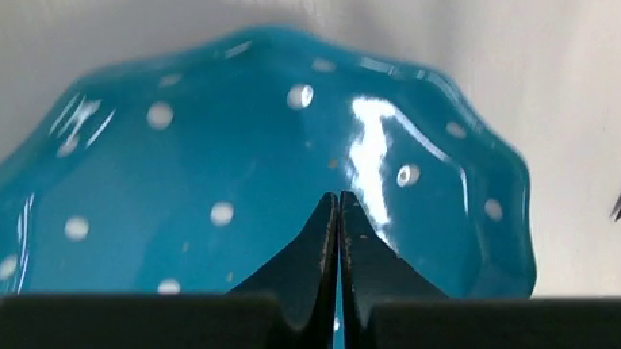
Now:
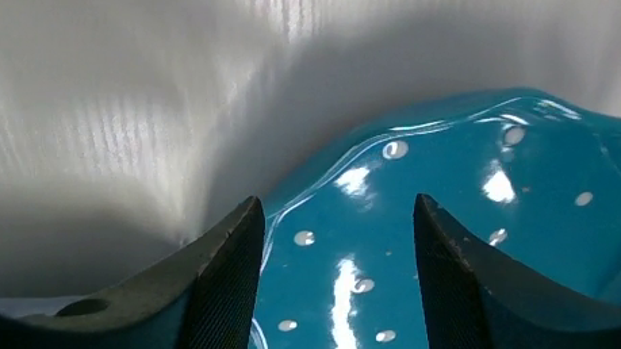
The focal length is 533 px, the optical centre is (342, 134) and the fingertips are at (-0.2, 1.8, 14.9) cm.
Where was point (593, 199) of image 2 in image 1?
[419, 176]
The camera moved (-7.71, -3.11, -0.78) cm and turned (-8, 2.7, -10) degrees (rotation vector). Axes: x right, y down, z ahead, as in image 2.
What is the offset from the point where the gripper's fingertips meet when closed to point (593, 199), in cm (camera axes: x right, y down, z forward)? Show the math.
Match in image 1: (419, 176)
Lens distortion: small
Corrected for the turn = (419, 176) rotated by (8, -2.7, 10) degrees = (392, 112)
Shift in x = 392 − 593 = -201 px
Pixels from centre = 392 − 342 = 50 px
Depth = (focal length × move right − pixels from centre × move ahead) ÷ shift = (533 × (-7.71) − 50 × (-0.78)) ÷ (-201) = (-4109.43 − (-39)) ÷ (-201) = -4070.43 ÷ (-201) = 20.3 cm
Right of the camera = (x − centre x) × depth ÷ focal length = (593 − 342) × 20.3 ÷ 533 = 9.6 cm
Down from the camera = (y − centre y) × depth ÷ focal length = (199 − 134) × 20.3 ÷ 533 = 2.5 cm
From the fingertips = (right, down, depth) − fingertips = (9.6, 2.5, 20.3) − (-0.2, 1.8, 14.9) = (9.8, 0.7, 5.4) cm
Between the fingers? no
